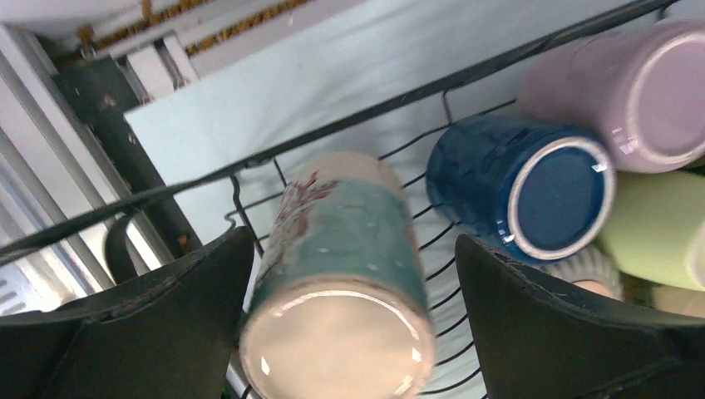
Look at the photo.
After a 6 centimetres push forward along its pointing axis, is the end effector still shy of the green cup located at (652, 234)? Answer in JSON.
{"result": false}
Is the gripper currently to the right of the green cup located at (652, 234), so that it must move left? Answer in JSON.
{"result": false}
